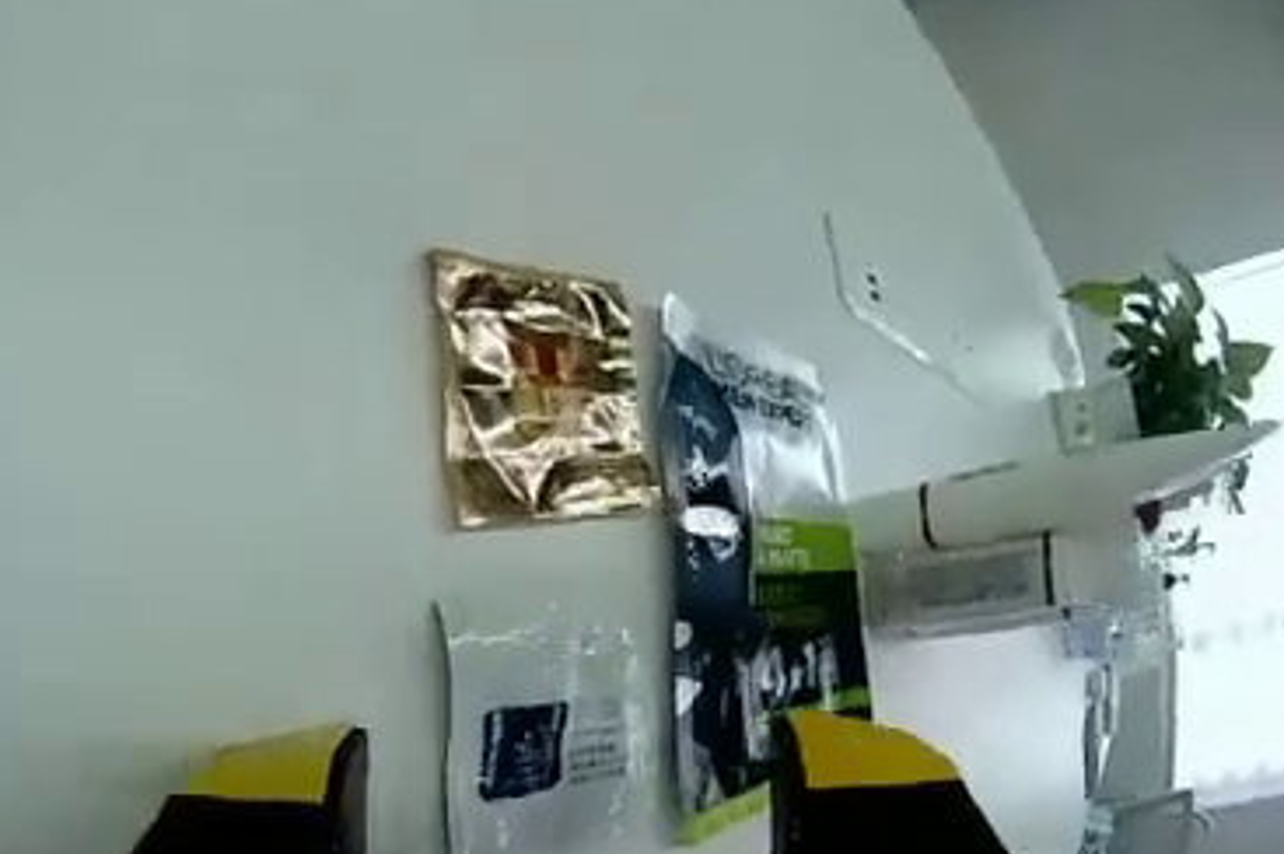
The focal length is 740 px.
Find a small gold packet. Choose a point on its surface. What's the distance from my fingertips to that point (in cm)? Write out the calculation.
Where the fingertips would meet: pixel (541, 679), depth ≈ 12.4 cm
Small gold packet: pixel (537, 344), depth ≈ 18.0 cm
Ahead = object depth − fingertip depth = 18.0 − 12.4 = 5.6 cm
Right of the fingertips ≈ -0.2 cm
Down from the fingertips ≈ -6.3 cm
Total distance = √(ahead² + right² + down²) = √(5.6² + (-0.2)² + (-6.3)²) = 8.4 cm
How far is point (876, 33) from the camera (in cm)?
61.8
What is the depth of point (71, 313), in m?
0.107
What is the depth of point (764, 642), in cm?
21.2
